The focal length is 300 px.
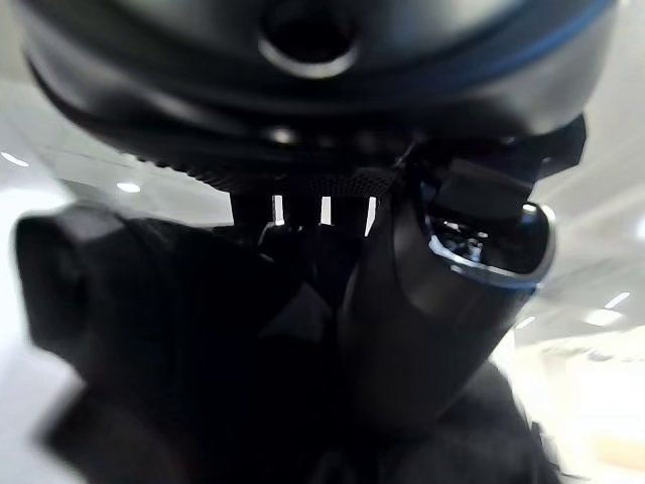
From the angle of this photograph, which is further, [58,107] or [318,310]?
[318,310]

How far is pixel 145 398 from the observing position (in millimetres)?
92

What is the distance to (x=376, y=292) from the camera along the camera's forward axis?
8.5 cm

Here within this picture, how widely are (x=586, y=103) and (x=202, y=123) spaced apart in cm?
7.9

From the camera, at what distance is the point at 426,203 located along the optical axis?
0.259 feet

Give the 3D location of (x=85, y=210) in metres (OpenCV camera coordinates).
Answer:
(-0.086, -0.015, 0.104)

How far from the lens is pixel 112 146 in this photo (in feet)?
0.24

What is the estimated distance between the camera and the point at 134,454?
0.09m

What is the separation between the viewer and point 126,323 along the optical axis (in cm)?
9.6

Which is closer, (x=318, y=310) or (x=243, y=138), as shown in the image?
(x=243, y=138)

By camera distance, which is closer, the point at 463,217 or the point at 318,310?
the point at 463,217

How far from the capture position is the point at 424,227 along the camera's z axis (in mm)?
72

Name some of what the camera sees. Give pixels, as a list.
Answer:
- dark cloth (181,332)

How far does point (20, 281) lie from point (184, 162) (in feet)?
0.23

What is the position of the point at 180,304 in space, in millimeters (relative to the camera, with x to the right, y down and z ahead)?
(-52, 17, 103)

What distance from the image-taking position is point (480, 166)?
0.07 metres

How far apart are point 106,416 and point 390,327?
87mm
